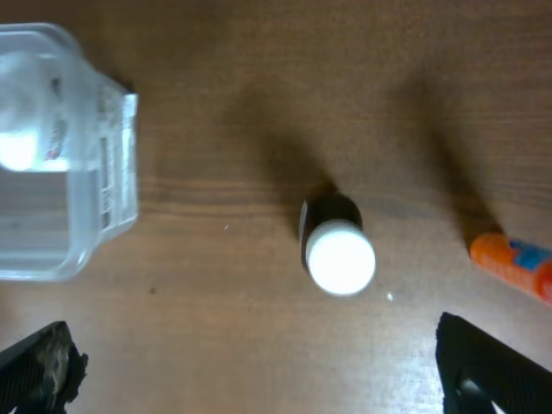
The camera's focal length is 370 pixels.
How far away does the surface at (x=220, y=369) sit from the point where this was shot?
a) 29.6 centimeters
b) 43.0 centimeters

a) 29.6 centimeters

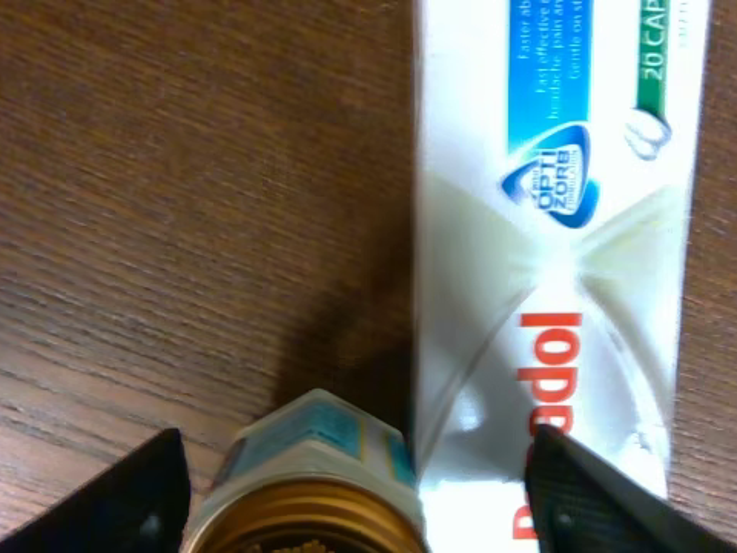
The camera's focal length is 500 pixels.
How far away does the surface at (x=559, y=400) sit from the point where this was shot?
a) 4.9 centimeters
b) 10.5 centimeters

b) 10.5 centimeters

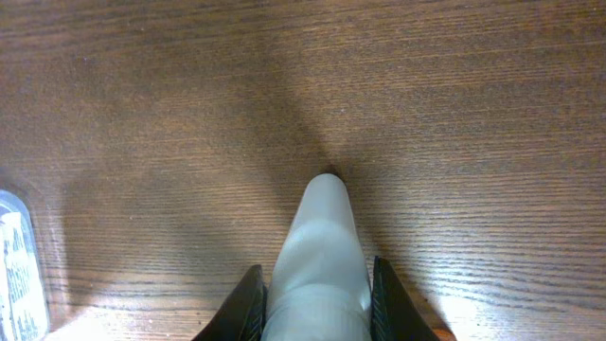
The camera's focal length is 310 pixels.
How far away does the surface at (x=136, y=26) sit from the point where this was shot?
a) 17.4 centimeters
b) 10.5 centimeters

a) 17.4 centimeters

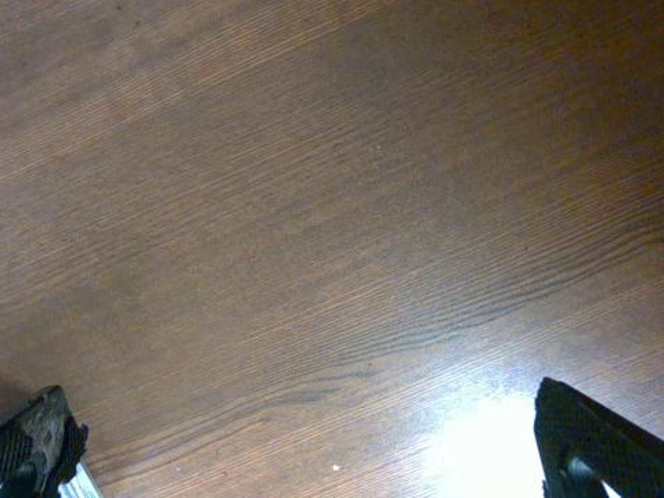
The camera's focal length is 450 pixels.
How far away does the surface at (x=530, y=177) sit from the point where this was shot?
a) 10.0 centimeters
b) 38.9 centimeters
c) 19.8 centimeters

b) 38.9 centimeters

